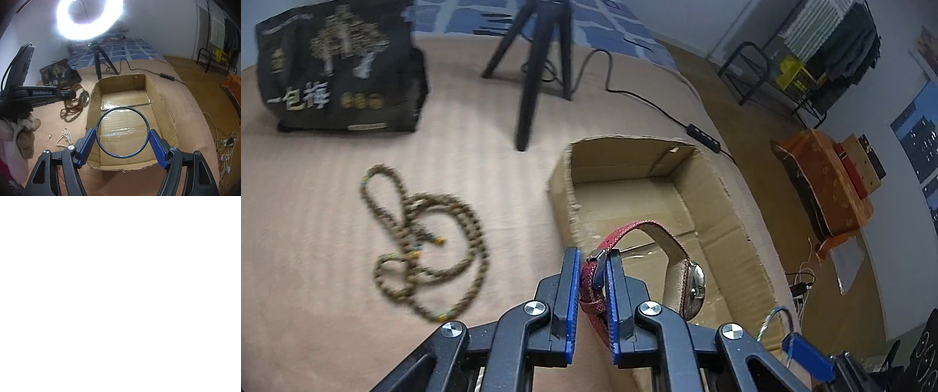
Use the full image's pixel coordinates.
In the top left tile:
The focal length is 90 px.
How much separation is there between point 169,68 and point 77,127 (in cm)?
51.2

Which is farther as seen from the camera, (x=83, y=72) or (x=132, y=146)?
(x=83, y=72)

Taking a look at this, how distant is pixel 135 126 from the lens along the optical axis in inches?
9.02

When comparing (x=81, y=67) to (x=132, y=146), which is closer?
(x=132, y=146)

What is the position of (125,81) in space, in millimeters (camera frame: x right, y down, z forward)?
(14, -78, 302)

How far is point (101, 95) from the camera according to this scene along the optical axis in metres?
0.307

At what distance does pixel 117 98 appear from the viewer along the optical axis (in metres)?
0.302

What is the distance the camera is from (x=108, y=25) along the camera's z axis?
0.224m

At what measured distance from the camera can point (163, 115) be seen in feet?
0.656

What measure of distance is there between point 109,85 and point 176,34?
1.726m

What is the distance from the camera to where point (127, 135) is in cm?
21.5

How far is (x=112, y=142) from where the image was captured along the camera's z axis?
20.6cm

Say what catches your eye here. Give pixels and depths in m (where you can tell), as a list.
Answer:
- white pearl strand [66, 135]
- box [164, 106]: 0.195 m
- thin dark blue bangle [104, 147]

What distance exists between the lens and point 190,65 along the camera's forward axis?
1.132 meters

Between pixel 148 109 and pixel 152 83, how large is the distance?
7.4cm

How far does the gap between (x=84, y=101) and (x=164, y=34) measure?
67.52 inches

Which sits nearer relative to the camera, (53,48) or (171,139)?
(171,139)

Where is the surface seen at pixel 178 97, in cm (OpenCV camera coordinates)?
(20.5, -2.6, 28.8)
